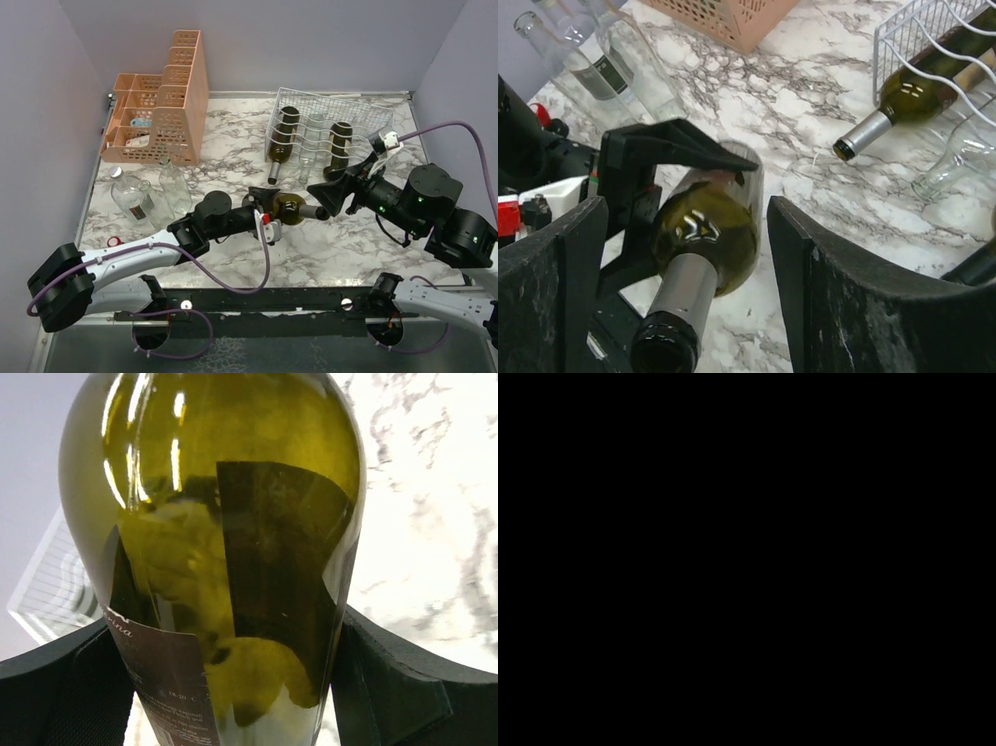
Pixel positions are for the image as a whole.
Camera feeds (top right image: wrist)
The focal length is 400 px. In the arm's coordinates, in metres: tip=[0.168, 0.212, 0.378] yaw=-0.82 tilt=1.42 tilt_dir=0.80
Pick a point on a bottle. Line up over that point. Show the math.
Bottle: pixel (709, 229)
Going straight down, the gripper lands at: (799, 330)
Gap right in the image ≈ -0.021 m
Gap up in the image ≈ 0.025 m
Image right, in the arm's axes = (cos(yaw), sin(yaw)) = (cos(-0.82), sin(-0.82)) = (0.682, -0.731)
Image up, in the arm's axes = (-sin(yaw), cos(yaw)) = (0.731, 0.682)
Move = gap right · image right + gap up · image up = -0.021 · (0.682, -0.731) + 0.025 · (0.731, 0.682) = (0.004, 0.032) m
New position = tip + move = (0.168, 0.212) + (0.004, 0.032) = (0.172, 0.244) m
Distance to move = √(0.004² + 0.032²) = 0.032 m
Lined up already (within 0.02 m)? 0.032 ≥ 0.02, so no
